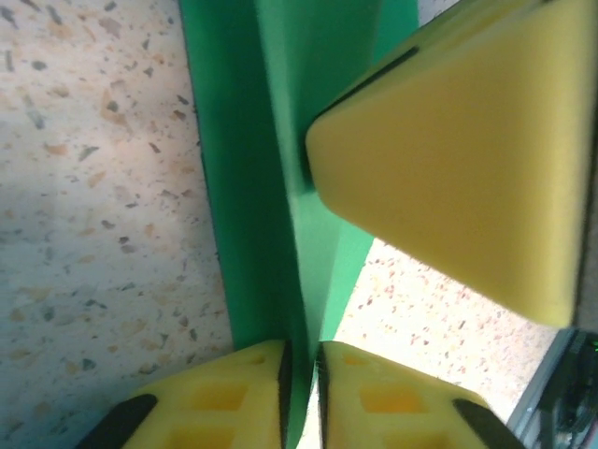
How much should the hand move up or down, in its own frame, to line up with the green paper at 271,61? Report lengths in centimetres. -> up 6.9cm
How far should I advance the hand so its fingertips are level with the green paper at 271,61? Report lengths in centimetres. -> around 1.7cm
